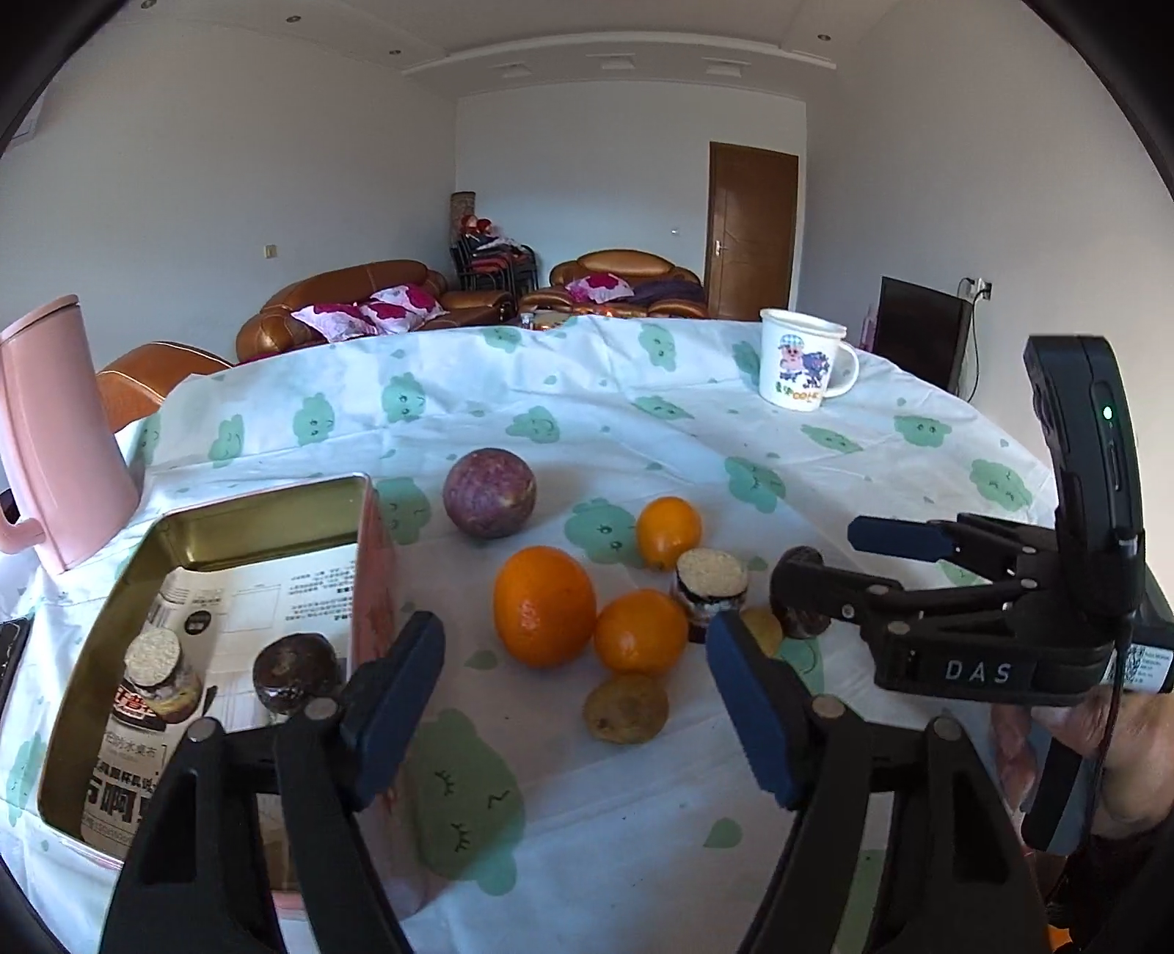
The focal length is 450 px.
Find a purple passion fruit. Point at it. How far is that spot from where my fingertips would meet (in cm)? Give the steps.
Where the fingertips would meet: pixel (573, 619), depth ≈ 13.1 cm
Purple passion fruit: pixel (489, 494), depth ≈ 22.4 cm
Forward = object depth - fingertip depth = 22.4 - 13.1 = 9.3 cm
Right of the fingertips ≈ -4.3 cm
Down from the fingertips ≈ -3.9 cm
Straight-line distance = √(forward² + right² + down²) = √(9.3² + (-4.3)² + (-3.9)²) = 11.0 cm
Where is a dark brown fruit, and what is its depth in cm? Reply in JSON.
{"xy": [298, 672], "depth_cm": 13.6}
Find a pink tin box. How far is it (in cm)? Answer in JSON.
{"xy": [257, 507], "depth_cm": 20.6}
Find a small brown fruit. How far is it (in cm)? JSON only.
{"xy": [626, 709], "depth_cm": 13.9}
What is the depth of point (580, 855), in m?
0.110
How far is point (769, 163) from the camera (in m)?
3.074
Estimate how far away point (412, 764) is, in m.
0.134
